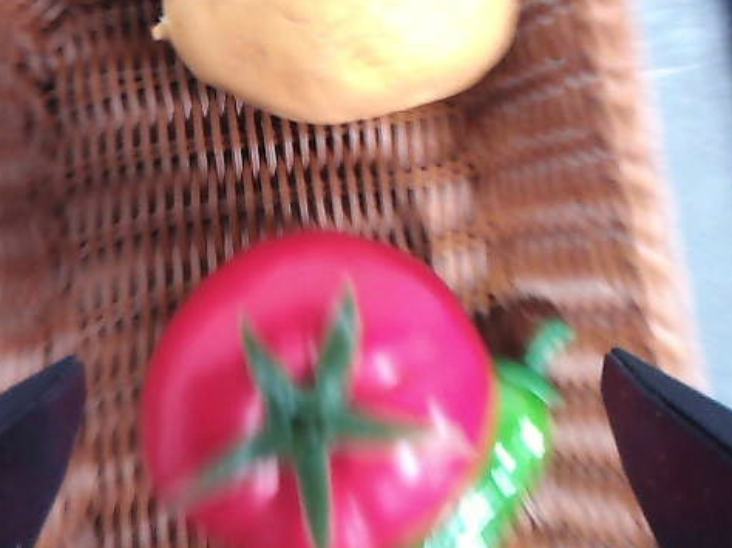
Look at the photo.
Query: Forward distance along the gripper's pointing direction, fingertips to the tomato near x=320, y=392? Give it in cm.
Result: 1.5 cm
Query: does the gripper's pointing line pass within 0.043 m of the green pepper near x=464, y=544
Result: no
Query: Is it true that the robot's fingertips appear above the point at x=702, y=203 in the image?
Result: no
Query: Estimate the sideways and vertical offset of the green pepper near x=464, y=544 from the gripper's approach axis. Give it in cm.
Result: 3.0 cm to the right and 8.0 cm down
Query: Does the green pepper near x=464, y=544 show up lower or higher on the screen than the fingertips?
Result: lower
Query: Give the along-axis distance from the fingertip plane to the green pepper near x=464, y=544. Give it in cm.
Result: 3.9 cm
